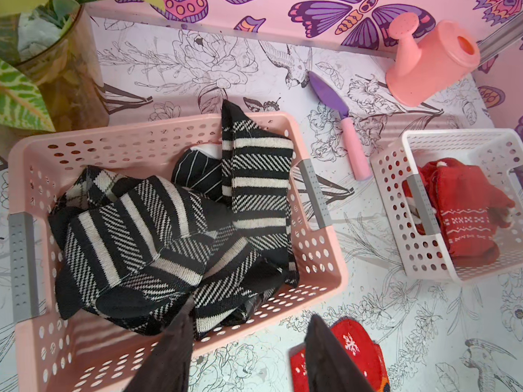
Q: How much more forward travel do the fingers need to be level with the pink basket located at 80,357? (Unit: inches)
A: 3.6 inches
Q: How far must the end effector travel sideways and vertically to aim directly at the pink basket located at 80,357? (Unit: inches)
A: left by 6.6 inches, down by 6.7 inches
